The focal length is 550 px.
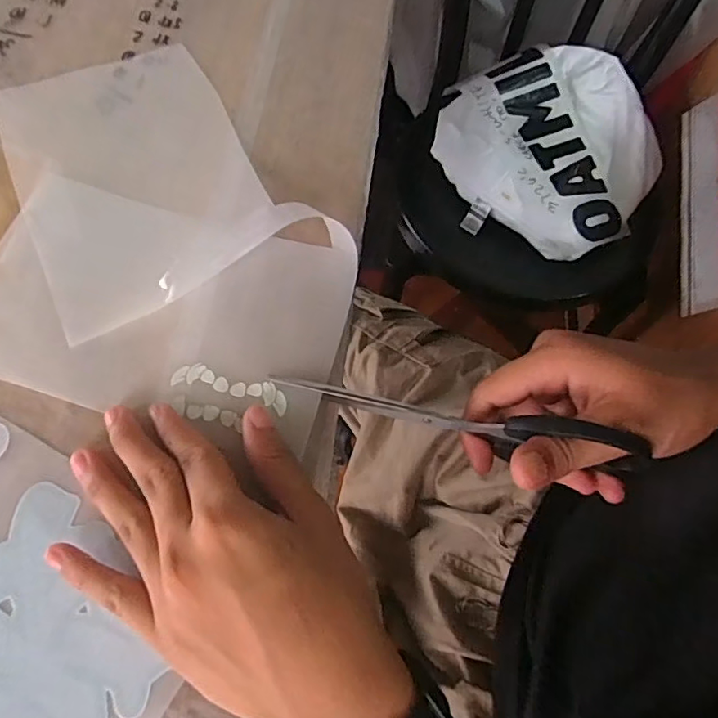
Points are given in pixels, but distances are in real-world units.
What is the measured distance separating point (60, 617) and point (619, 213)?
0.774 metres

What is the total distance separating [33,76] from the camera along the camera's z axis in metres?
0.354

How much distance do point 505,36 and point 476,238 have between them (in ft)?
1.141

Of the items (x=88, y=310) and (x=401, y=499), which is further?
(x=401, y=499)

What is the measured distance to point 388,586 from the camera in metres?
0.528

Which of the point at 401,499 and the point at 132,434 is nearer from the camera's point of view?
the point at 132,434

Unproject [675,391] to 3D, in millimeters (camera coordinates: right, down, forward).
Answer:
(146, 15, 255)

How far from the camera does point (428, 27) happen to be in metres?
0.805

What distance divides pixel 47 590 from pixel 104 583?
36 mm

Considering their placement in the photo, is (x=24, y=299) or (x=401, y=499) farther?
(x=401, y=499)

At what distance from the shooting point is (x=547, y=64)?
758 millimetres

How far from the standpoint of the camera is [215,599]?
0.694 ft

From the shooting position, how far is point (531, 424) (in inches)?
9.98

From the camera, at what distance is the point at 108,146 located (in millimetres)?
337

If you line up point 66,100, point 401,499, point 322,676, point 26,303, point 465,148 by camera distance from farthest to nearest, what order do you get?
point 465,148, point 401,499, point 66,100, point 26,303, point 322,676

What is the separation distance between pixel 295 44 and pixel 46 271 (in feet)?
0.745

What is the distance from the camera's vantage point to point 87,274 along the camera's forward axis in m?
0.305

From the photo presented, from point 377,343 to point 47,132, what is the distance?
0.346m

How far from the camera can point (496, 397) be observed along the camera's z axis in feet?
0.904

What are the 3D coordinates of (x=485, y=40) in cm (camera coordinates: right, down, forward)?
(20.0, -50.5, 84.7)

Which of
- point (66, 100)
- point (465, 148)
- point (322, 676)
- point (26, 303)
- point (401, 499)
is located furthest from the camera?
point (465, 148)

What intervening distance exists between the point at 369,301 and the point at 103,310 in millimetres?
356

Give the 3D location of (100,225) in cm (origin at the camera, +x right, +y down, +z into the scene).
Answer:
(-15.1, -7.9, 31.6)
